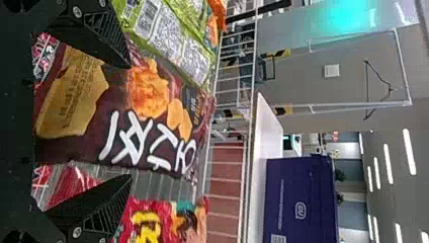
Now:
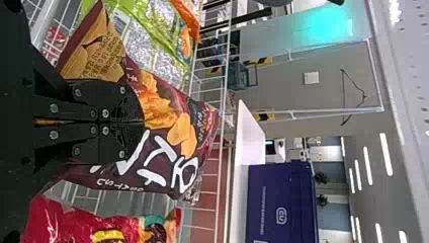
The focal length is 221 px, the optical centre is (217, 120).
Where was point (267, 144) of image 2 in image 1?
[284, 139]
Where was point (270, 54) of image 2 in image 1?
[289, 46]
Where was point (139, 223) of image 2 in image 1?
[171, 208]
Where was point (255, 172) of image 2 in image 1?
[273, 166]
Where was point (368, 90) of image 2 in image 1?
[395, 83]
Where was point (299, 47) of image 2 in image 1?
[320, 38]
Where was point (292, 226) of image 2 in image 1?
[312, 221]
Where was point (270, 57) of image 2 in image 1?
[288, 49]
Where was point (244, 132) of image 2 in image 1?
[262, 125]
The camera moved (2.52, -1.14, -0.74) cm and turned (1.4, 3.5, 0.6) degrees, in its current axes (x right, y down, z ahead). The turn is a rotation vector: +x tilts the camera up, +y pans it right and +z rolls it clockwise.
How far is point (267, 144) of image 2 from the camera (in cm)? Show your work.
Same point in image 1: (284, 139)
Lens distortion: small
Without the rotation = (284, 139) rotated by (-1.4, -3.5, -0.6) degrees = (270, 143)
Disparity in x = 270 - 267 = 3 px, too small to triangulate
Depth by eye ≈ 308.9 cm
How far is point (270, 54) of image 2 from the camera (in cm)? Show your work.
Same point in image 1: (289, 46)
Lens distortion: small
Without the rotation = (289, 46) rotated by (-1.4, -3.5, -0.6) degrees = (273, 53)
Disparity in x = 273 - 270 = 3 px, too small to triangulate
Depth by eye ≈ 238.7 cm
